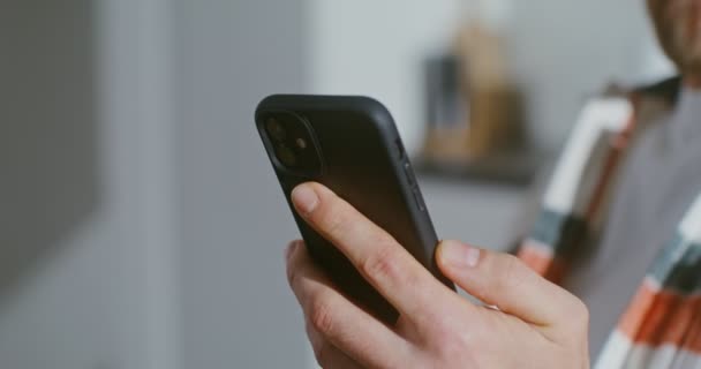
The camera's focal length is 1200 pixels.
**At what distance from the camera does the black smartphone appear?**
Approx. 56cm

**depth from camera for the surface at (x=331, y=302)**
Approx. 57cm

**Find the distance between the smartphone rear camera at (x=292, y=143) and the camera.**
Approx. 58cm

